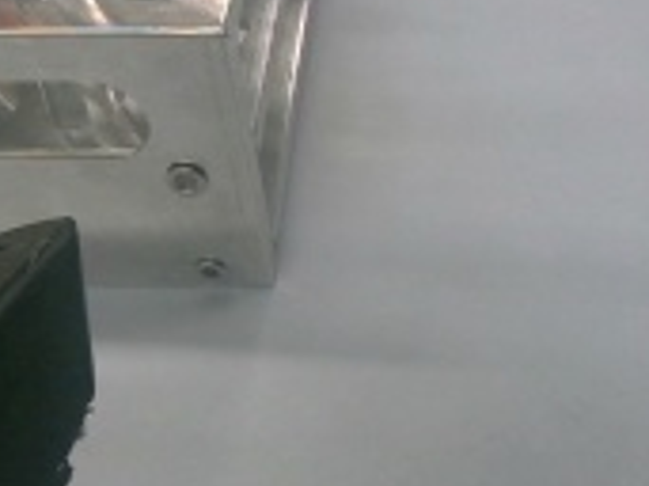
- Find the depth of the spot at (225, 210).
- Looking through the camera, the spot at (225, 210) is about 18.2 centimeters away.
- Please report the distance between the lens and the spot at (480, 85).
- The spot at (480, 85) sits 24.6 centimeters from the camera.
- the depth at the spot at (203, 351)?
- Seen from the camera, the spot at (203, 351) lies at a depth of 19.1 centimeters.
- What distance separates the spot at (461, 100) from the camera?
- The depth of the spot at (461, 100) is 24.2 centimeters.
